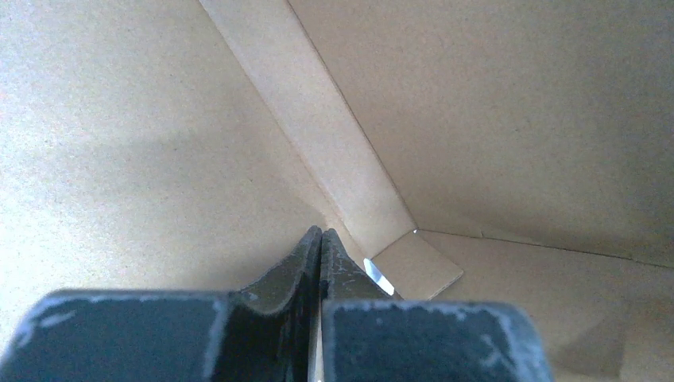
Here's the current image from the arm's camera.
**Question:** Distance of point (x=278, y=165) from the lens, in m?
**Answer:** Point (x=278, y=165) sits about 0.145 m away.

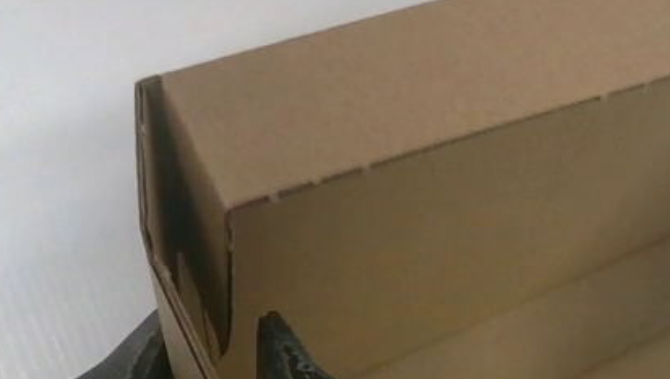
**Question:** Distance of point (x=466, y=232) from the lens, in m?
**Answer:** Point (x=466, y=232) sits about 0.182 m away.

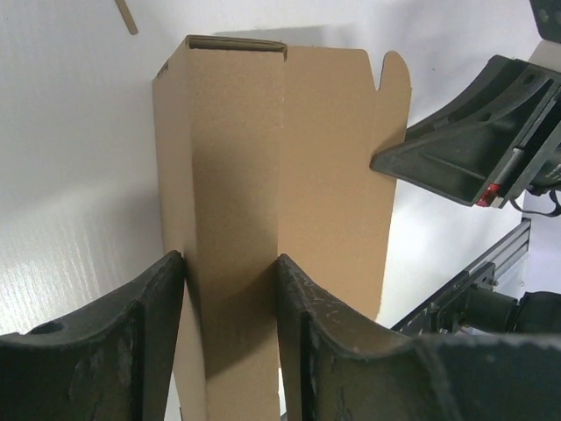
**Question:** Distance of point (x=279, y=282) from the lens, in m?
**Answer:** Point (x=279, y=282) sits about 0.116 m away.

